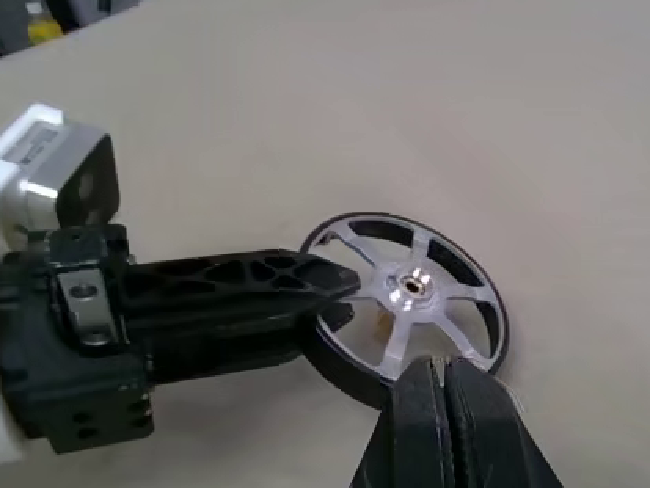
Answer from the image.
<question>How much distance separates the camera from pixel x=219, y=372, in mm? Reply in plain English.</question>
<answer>Pixel x=219, y=372 has a depth from the camera of 200 mm.</answer>
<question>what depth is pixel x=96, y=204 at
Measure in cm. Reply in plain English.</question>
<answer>Pixel x=96, y=204 lies at roughly 21.2 cm from the camera.</answer>
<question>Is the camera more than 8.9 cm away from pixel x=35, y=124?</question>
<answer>Yes.</answer>
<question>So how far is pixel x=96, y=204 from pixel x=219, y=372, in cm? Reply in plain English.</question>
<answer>A straight line from pixel x=96, y=204 to pixel x=219, y=372 would be 7.0 cm long.</answer>
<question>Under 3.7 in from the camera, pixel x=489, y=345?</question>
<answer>No.</answer>
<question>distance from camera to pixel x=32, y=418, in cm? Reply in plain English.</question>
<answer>Pixel x=32, y=418 lies at roughly 16.1 cm from the camera.</answer>
